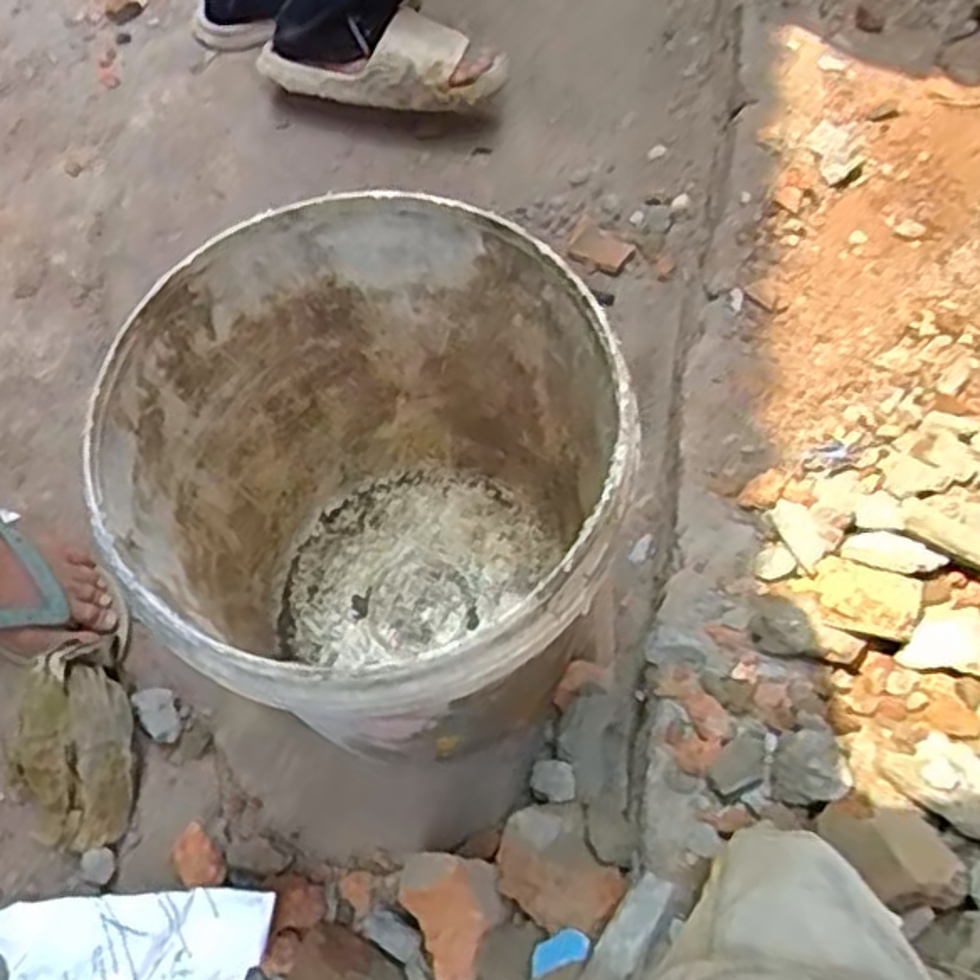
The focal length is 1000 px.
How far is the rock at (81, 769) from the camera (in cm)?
78.6
